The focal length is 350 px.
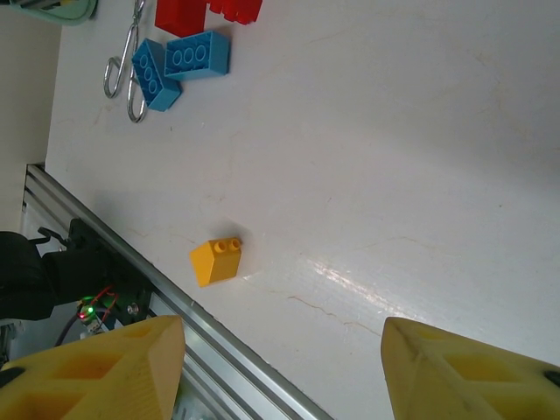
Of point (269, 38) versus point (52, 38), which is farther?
point (52, 38)

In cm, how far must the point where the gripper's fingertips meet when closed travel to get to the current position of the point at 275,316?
19.1

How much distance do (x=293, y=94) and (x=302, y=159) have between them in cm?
5.0

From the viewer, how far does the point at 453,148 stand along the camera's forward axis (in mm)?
195

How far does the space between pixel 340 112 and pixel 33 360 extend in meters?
0.216

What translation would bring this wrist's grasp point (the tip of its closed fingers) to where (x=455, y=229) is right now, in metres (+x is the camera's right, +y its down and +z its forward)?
(0.100, -0.022, 0.101)

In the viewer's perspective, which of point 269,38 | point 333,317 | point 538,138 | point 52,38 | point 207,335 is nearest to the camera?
point 538,138

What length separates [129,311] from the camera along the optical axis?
0.391 metres

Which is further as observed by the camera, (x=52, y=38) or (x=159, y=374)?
(x=52, y=38)

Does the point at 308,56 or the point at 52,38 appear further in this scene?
the point at 52,38

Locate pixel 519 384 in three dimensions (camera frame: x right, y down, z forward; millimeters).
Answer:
(43, 31, 60)

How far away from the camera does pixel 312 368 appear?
0.257 m

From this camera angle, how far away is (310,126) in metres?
0.252

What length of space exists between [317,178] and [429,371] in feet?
0.627

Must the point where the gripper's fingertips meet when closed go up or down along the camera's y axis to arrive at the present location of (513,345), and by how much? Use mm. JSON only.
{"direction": "down", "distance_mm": 38}

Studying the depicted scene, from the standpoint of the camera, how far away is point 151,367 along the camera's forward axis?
73mm

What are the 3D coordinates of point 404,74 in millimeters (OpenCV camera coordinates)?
(78, -83, 210)

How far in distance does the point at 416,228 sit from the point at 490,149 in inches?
2.33

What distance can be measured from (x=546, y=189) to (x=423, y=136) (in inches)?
2.67

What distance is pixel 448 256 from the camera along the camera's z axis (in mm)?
198

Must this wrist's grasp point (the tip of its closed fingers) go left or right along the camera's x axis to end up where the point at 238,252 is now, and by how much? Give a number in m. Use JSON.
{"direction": "left", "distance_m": 0.035}

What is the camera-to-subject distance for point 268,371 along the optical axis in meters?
0.285

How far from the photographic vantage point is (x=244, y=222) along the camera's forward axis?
0.295 meters

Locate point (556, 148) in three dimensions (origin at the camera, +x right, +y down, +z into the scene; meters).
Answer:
(0.137, -0.030, 0.167)

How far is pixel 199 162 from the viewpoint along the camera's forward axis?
1.077 feet

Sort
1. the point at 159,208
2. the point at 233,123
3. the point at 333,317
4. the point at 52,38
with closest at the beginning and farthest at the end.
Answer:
the point at 333,317
the point at 233,123
the point at 159,208
the point at 52,38
